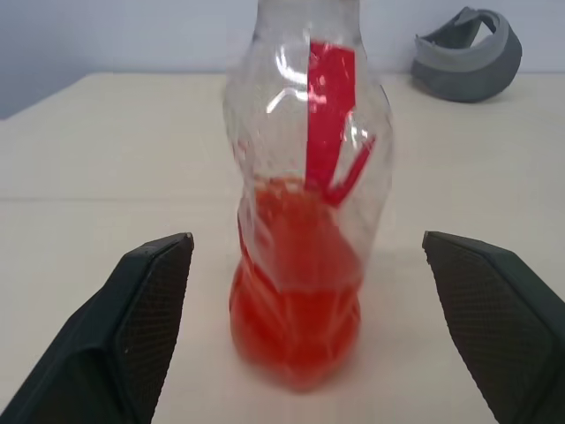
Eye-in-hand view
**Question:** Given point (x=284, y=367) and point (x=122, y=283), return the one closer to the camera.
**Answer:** Point (x=122, y=283) is nearer the lens.

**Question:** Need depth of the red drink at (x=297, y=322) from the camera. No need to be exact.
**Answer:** 127 mm or so.

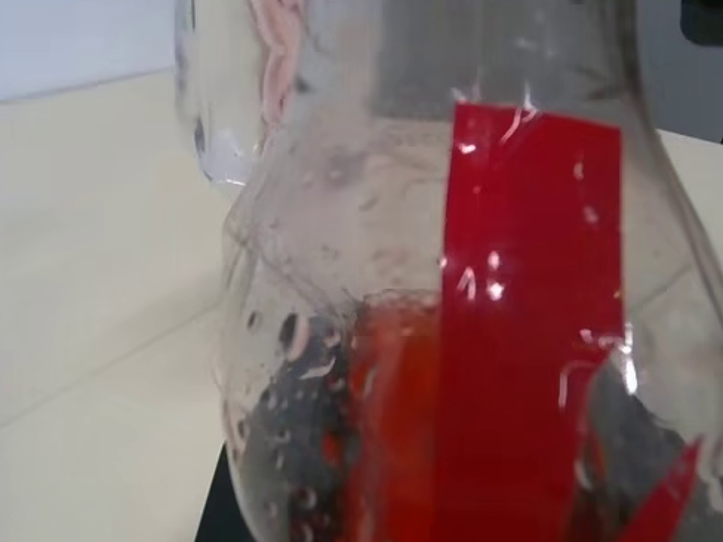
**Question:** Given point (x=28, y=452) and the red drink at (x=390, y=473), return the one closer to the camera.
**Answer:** The red drink at (x=390, y=473) is nearer the lens.

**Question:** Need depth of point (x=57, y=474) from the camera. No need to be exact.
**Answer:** 232 mm or so.

